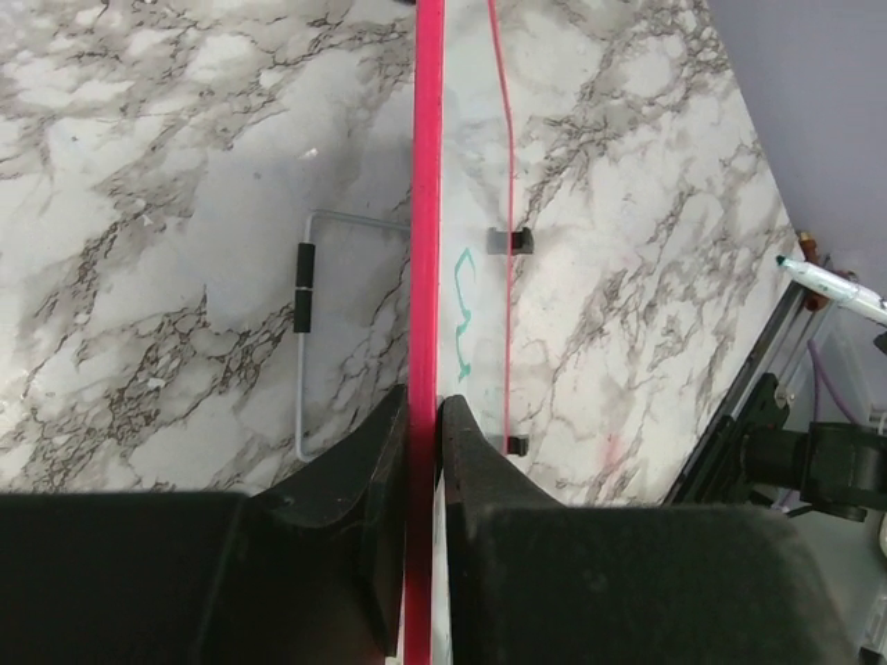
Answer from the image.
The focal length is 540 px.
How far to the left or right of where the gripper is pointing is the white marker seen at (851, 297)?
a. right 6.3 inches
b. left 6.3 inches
a
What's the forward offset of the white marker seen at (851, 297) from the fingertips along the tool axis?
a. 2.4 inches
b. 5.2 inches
a
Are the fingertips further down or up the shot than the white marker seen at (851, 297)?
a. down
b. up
a
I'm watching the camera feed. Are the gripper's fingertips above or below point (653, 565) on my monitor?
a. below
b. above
b
